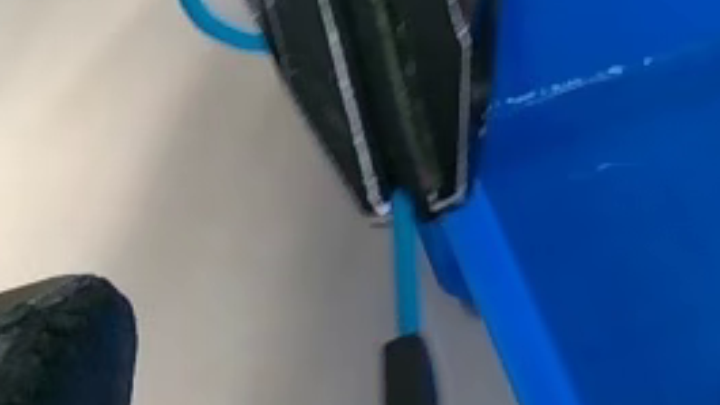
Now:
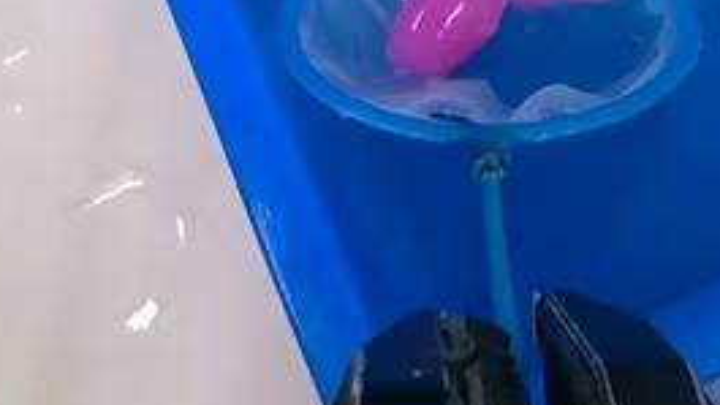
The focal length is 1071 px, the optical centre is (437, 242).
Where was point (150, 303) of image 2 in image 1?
out of view
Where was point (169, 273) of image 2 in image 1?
out of view
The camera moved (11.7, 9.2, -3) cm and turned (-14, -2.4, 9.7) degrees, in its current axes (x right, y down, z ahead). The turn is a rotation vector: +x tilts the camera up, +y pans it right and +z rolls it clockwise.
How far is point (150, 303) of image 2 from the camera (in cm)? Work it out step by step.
In image 1: out of view, so can't triangulate
Estimated depth ~ 23.8 cm
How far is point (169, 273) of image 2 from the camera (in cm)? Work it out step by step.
In image 1: out of view, so can't triangulate
Estimated depth ~ 23.8 cm
